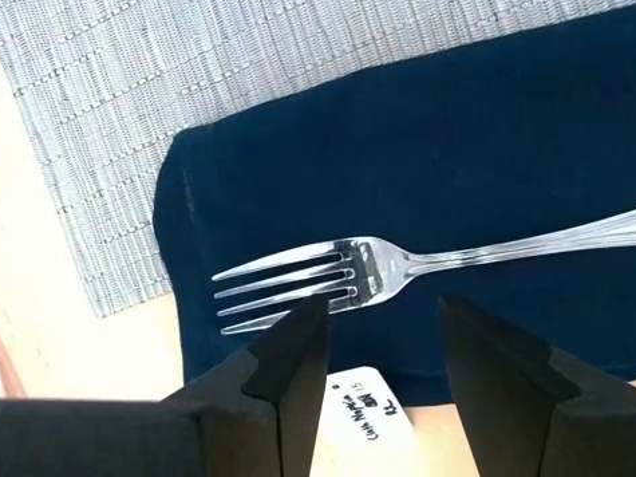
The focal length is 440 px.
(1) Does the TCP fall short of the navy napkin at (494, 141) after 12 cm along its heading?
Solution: nope
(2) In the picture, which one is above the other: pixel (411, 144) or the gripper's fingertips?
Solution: pixel (411, 144)
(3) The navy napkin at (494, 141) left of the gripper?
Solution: nope
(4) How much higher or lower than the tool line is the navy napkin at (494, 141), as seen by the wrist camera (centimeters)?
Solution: 3.6 cm up
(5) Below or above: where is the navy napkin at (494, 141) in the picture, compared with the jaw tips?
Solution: above
